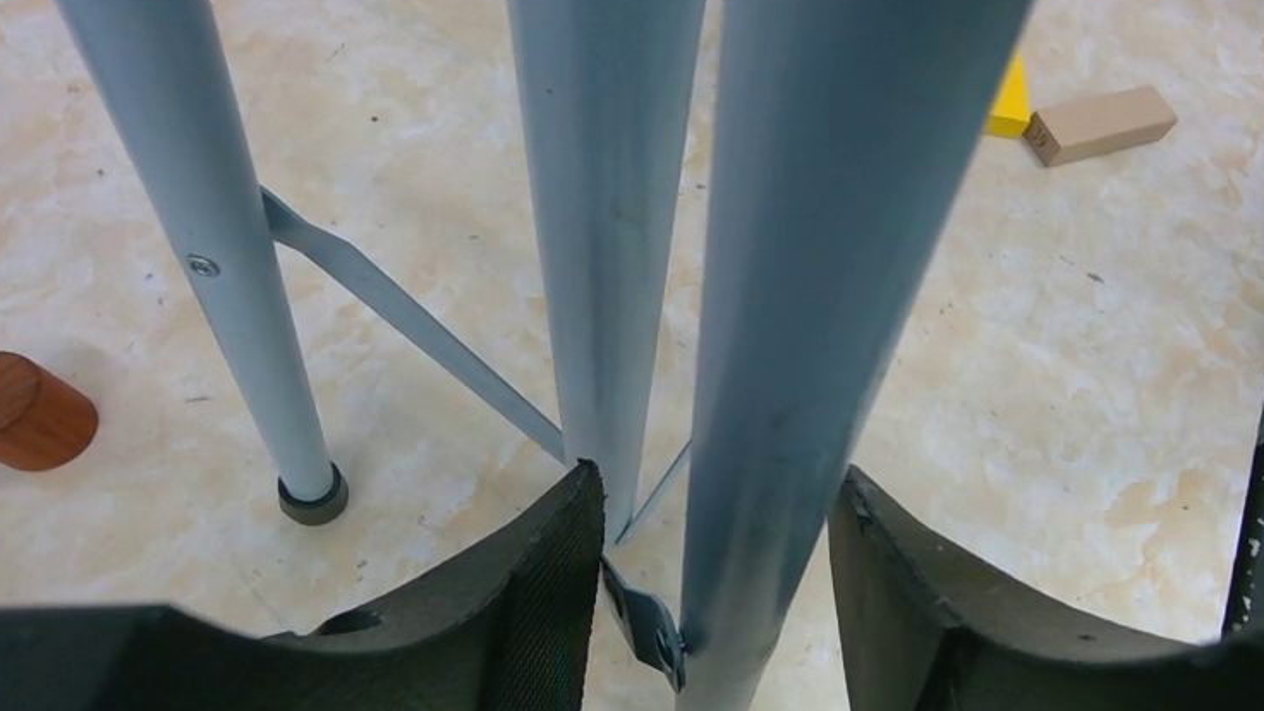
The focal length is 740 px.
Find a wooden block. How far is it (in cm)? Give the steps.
Position in the image: (1093, 127)
Edge pixels: (1093, 96), (1106, 153)
Size in the image = √((1106 − 1093)² + (153 − 96)²) = 58 px
Actual size ≈ 3.0 cm
Distance from the camera = focal length × actual size / size in the image = 740 × 3.0 / 58 = 38.3 cm
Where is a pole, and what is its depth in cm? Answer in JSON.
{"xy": [844, 141], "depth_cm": 5.8}
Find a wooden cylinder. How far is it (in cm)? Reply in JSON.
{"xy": [35, 413], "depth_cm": 22.1}
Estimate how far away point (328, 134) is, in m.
0.310
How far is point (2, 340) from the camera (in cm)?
25.4
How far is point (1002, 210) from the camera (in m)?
0.344
